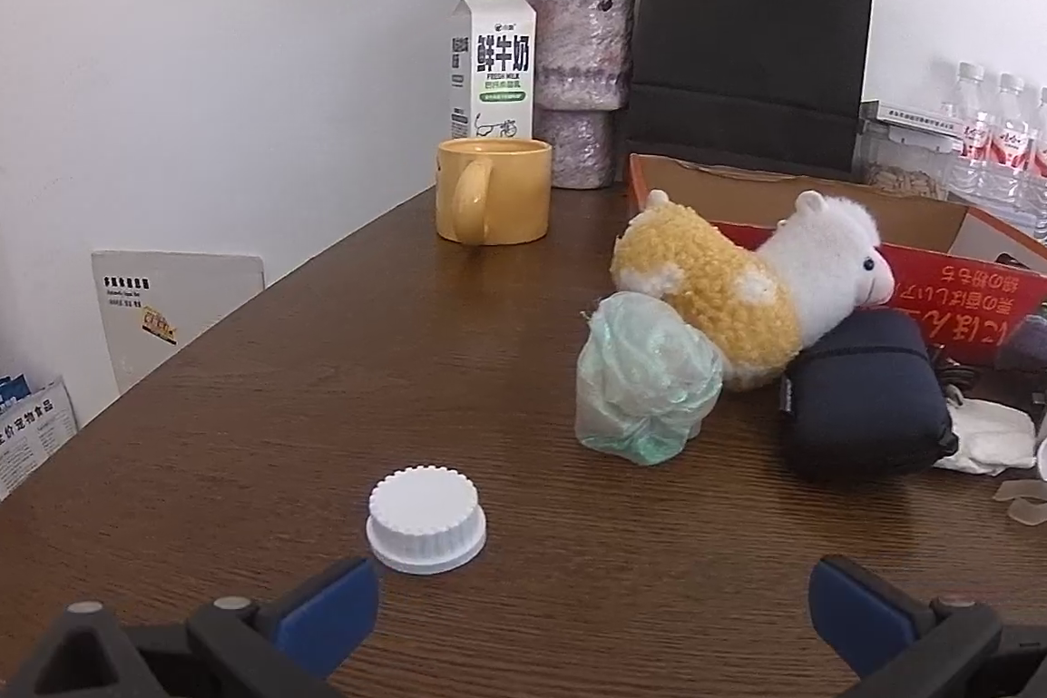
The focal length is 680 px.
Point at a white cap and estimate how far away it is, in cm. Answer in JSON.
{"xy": [425, 516], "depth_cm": 21.2}
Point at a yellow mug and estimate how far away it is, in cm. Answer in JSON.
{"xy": [495, 183], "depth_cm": 50.4}
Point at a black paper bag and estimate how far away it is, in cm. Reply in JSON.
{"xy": [752, 28], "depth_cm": 64.2}
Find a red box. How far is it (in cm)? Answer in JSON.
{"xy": [969, 273], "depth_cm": 36.2}
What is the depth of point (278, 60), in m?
0.81
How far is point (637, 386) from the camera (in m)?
0.26
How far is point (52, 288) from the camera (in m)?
1.05
